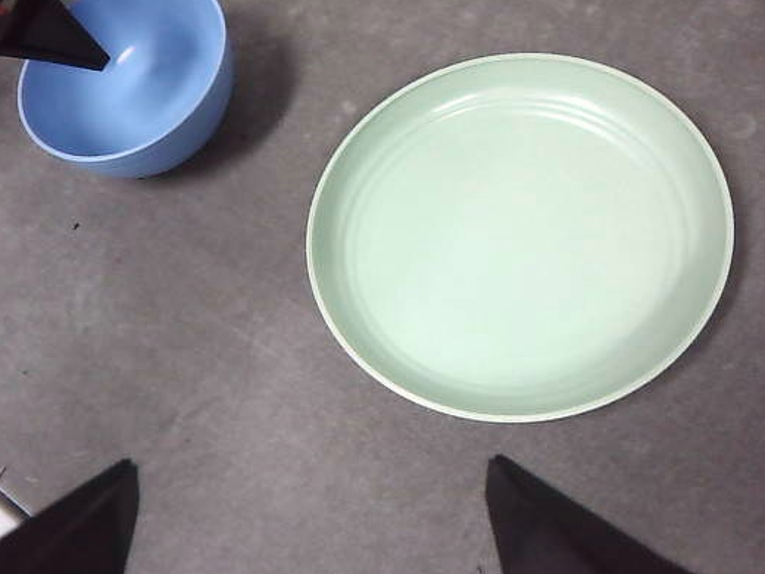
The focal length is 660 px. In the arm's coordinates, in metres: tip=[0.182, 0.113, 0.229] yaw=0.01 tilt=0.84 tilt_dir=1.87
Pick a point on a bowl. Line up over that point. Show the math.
Bowl: at (146, 58)
Spot straight below the gripper: (445, 565)
Offset right in the picture ≈ -0.167 m
Offset up in the picture ≈ 0.312 m
Picture right, in the arm's axes = (cos(yaw), sin(yaw)) = (cos(0.01), sin(0.01)) = (1.000, 0.010)
Picture up, in the arm's axes = (-sin(yaw), cos(yaw)) = (-0.010, 1.000)
Move = offset right × picture right + offset up × picture up = -0.167 × (1.000, 0.010) + 0.312 × (-0.010, 1.000) = (-0.170, 0.310) m
New position = tip + move = (0.182, 0.113) + (-0.170, 0.310) = (0.012, 0.423) m
Distance to move = √((-0.170)² + 0.310²) = 0.354 m
Lined up already (within 0.02 m)? 0.354 ≥ 0.02, so no
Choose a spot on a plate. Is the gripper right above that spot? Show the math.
Plate: at (521, 234)
Spot straight below the gripper: (445, 565)
Offset right in the picture ≈ 0.052 m
Offset up in the picture ≈ 0.163 m
Picture right, in the arm's axes = (cos(yaw), sin(yaw)) = (cos(0.01), sin(0.01)) = (1.000, 0.010)
Picture up, in the arm's axes = (-sin(yaw), cos(yaw)) = (-0.010, 1.000)
Move = offset right × picture right + offset up × picture up = 0.052 × (1.000, 0.010) + 0.163 × (-0.010, 1.000) = (0.050, 0.164) m
New position = tip + move = (0.182, 0.113) + (0.050, 0.164) = (0.232, 0.277) m
Distance to move = √(0.050² + 0.164²) = 0.171 m
Lined up (within 0.02 m)? 0.171 ≥ 0.02, so no
